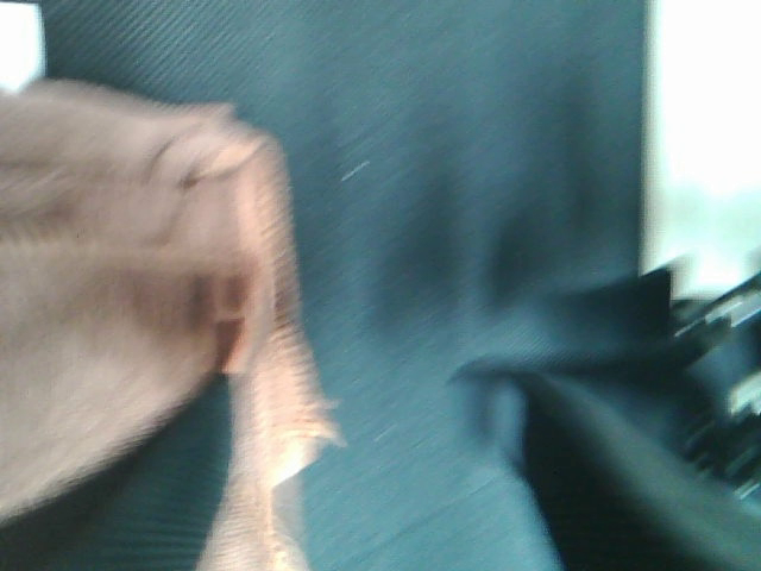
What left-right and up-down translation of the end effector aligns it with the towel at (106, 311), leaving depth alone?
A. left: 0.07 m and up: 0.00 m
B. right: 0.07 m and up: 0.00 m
A
